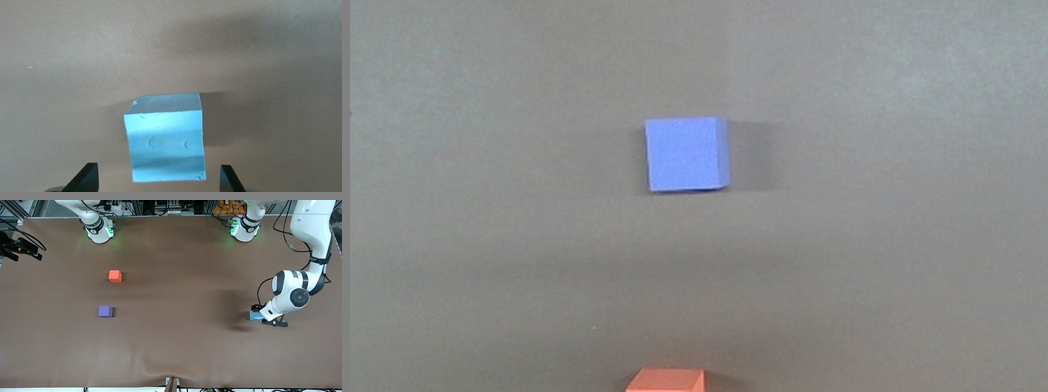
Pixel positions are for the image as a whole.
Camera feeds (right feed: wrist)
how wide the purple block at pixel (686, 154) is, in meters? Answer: 0.072 meters
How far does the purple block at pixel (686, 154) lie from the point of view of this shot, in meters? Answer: 0.576 meters
